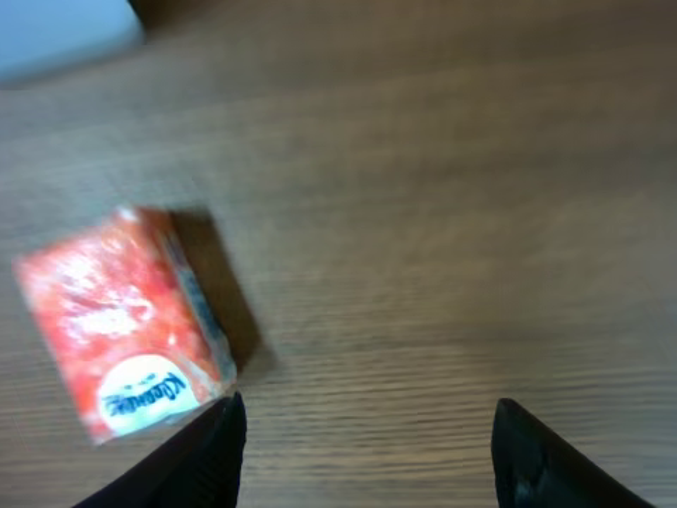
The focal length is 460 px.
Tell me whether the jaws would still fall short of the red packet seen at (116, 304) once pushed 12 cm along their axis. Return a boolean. false
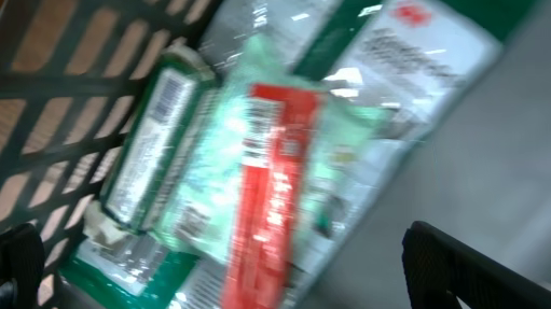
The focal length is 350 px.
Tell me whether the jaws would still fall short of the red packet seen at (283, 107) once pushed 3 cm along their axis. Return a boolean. true
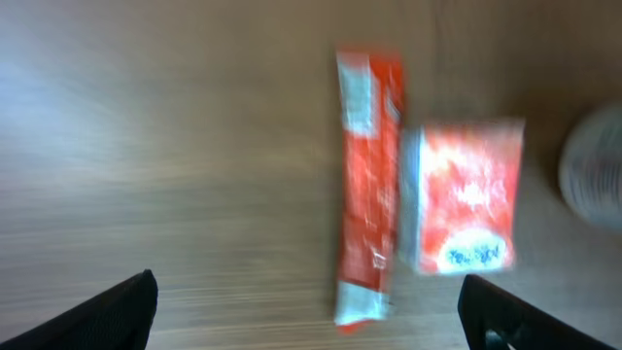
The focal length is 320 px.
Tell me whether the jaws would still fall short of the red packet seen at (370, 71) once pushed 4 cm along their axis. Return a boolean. true
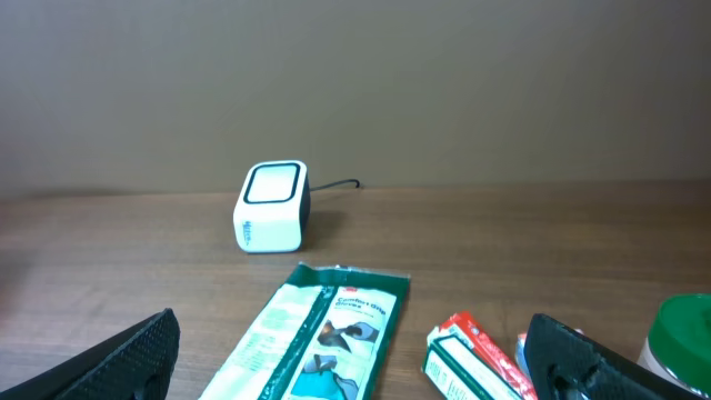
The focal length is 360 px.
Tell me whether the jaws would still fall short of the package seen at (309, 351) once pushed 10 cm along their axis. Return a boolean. true
